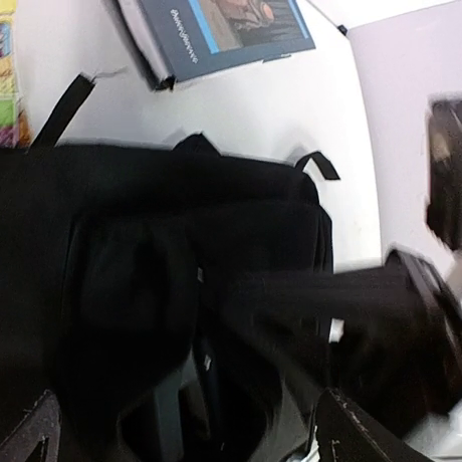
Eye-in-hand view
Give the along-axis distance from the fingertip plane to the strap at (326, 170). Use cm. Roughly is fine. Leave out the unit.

37

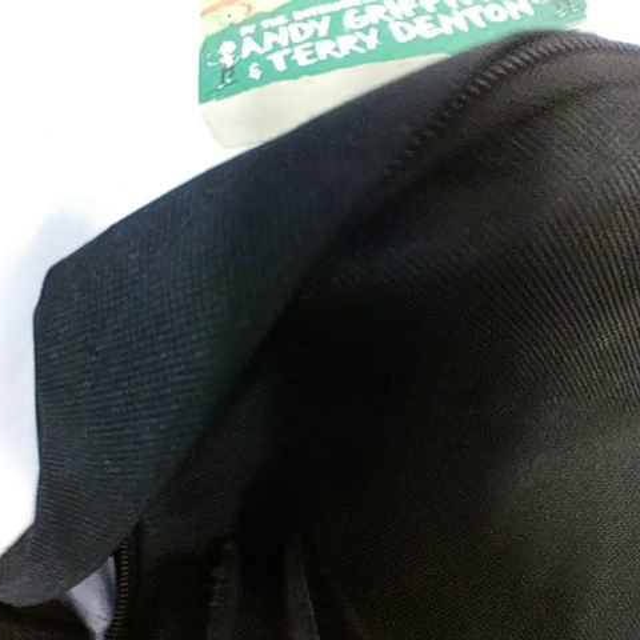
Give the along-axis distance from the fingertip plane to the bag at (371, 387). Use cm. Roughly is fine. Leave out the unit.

2

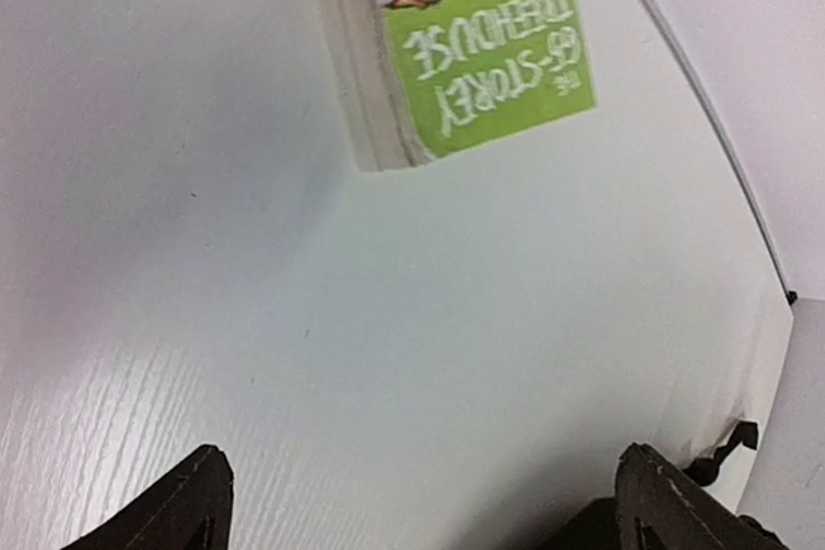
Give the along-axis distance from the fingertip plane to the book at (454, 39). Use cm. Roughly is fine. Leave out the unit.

13

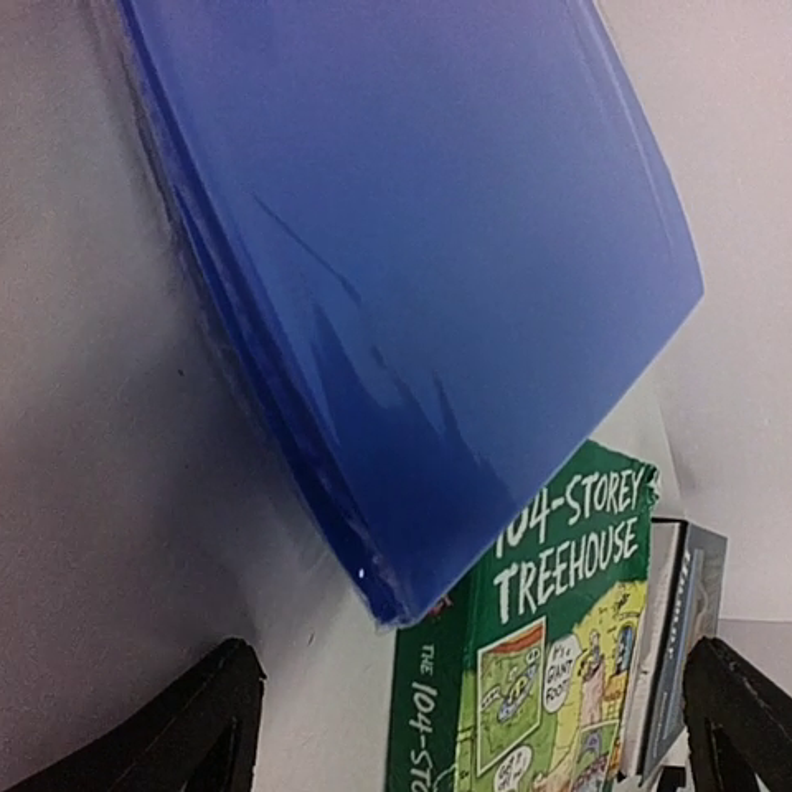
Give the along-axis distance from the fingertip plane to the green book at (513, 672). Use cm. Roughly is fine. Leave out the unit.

3

